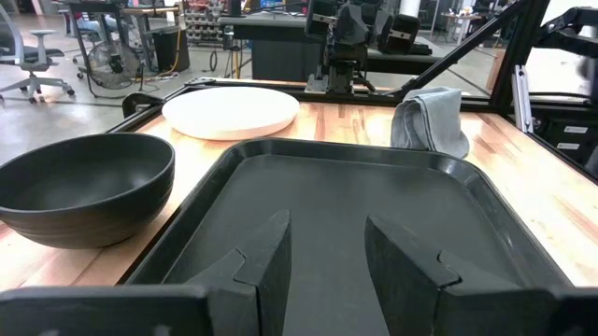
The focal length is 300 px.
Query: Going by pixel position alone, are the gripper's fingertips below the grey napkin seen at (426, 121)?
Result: yes
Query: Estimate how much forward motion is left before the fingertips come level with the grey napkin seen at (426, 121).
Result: 0.378 meters
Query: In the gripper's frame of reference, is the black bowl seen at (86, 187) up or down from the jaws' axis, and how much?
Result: down by 0.072 meters
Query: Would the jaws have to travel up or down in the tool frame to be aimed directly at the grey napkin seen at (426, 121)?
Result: down
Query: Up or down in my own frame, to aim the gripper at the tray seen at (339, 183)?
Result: down
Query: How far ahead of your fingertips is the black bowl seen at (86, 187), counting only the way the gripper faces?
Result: 0.201 meters
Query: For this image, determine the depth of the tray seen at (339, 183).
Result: 0.405 meters
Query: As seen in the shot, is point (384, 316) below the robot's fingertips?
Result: yes
